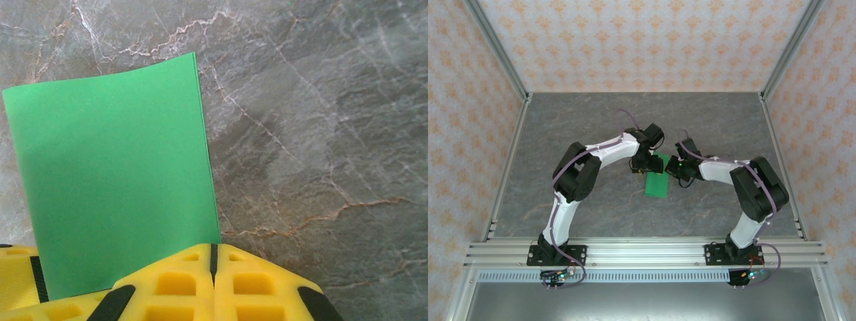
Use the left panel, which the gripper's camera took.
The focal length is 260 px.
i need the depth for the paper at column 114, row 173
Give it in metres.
around 0.105 m

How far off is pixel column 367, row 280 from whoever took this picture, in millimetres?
around 70 mm

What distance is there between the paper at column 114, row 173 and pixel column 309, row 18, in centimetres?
around 8.7 cm

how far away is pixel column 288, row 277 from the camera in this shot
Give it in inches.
around 2.7 in

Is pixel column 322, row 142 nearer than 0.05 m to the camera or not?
no

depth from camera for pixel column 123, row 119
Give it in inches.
around 3.9 in

